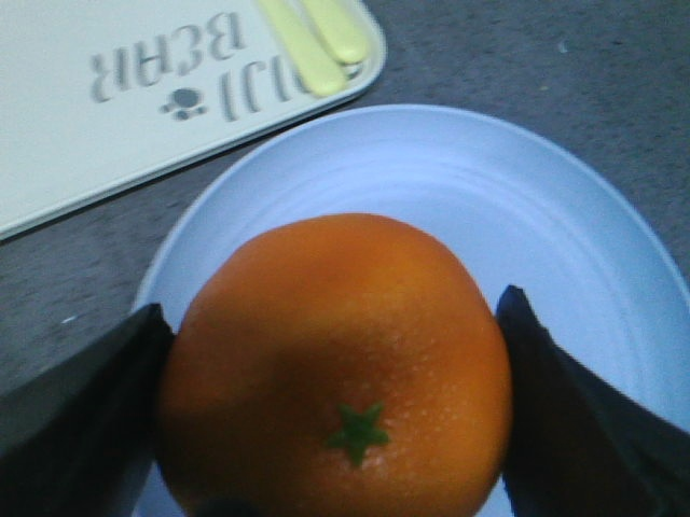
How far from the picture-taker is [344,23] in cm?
29.5

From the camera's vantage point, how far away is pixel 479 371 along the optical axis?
0.09m

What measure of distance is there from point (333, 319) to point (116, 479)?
0.04 metres

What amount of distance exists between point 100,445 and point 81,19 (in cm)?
26.9

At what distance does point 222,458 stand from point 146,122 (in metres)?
0.21

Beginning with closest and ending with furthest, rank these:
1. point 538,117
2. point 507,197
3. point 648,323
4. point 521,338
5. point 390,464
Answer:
point 390,464 → point 521,338 → point 648,323 → point 507,197 → point 538,117

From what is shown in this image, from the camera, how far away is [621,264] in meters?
0.24

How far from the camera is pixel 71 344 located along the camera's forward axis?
213 mm

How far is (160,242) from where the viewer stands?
0.24 metres

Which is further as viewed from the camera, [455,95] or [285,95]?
[455,95]

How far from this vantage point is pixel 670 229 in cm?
27.5

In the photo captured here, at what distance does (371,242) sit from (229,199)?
133 millimetres

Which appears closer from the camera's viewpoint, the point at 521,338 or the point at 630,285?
the point at 521,338

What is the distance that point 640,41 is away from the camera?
0.33 meters

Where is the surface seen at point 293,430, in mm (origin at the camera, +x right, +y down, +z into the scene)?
(-8, 30, 81)

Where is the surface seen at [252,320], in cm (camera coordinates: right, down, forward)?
(-1.6, 1.5, 8.9)

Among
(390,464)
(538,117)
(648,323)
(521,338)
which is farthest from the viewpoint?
(538,117)

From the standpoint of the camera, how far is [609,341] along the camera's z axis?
0.770 feet

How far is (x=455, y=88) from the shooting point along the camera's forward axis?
0.30 meters

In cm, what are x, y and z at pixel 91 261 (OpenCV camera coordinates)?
(-10.9, 1.1, 22.9)

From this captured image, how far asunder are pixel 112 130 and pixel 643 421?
0.816ft

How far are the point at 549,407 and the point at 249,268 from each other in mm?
57

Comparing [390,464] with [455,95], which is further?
[455,95]
